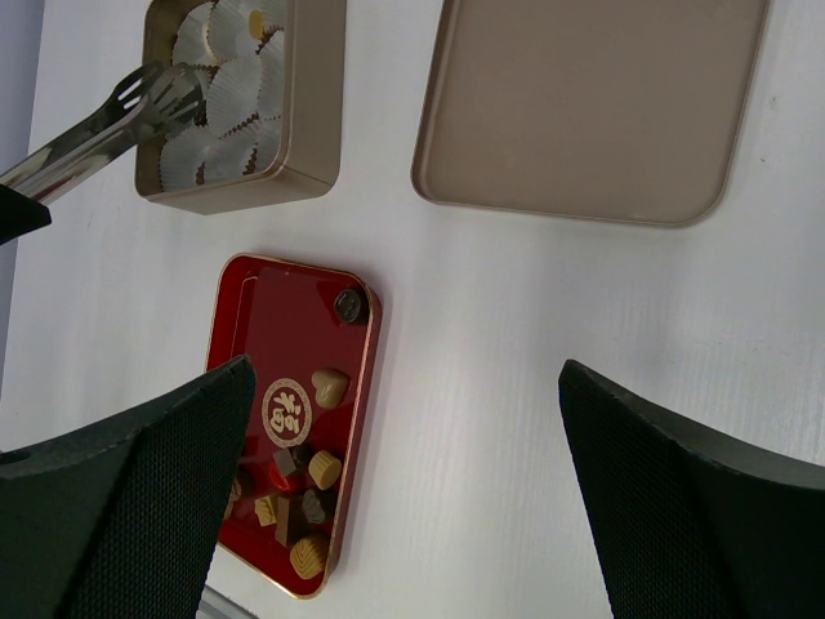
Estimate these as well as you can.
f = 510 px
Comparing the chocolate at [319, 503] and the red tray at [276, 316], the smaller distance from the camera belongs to the chocolate.
